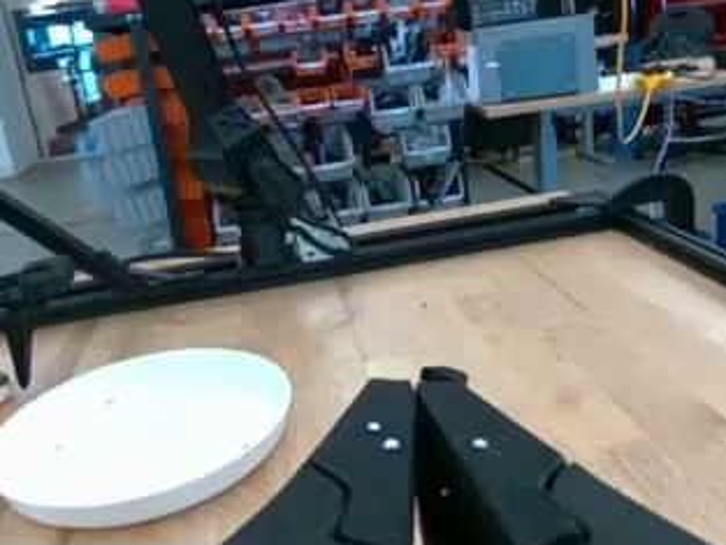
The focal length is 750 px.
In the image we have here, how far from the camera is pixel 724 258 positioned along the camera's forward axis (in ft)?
2.05

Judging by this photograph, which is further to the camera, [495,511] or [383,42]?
[383,42]

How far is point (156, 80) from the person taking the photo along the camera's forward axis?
7.129 feet

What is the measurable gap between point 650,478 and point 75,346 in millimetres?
487

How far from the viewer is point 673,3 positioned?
3.56m

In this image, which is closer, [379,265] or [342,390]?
[342,390]

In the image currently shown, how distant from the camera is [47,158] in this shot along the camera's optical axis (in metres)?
4.49

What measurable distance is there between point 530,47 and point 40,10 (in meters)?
3.32

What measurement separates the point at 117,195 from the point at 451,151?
1055 millimetres

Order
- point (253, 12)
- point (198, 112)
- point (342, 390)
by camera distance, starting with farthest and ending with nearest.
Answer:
point (253, 12)
point (198, 112)
point (342, 390)

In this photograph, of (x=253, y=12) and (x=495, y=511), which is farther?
(x=253, y=12)

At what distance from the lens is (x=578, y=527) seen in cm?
6.3

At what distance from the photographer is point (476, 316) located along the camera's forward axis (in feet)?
2.02

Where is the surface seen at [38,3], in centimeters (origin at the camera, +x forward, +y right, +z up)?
(428.5, -190.3, 157.3)

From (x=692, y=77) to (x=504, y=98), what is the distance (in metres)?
0.53

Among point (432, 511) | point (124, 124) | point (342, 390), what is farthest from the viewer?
point (124, 124)

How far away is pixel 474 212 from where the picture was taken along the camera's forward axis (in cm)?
85.8

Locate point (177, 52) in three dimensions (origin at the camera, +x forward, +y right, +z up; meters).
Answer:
(0.657, -0.165, 0.195)

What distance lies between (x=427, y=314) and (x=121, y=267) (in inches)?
12.02

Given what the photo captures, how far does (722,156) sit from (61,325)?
3531 mm

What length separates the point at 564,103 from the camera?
207.9 centimetres

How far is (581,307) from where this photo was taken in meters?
0.60

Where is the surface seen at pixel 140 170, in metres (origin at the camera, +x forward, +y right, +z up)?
(2.298, -0.692, 0.316)
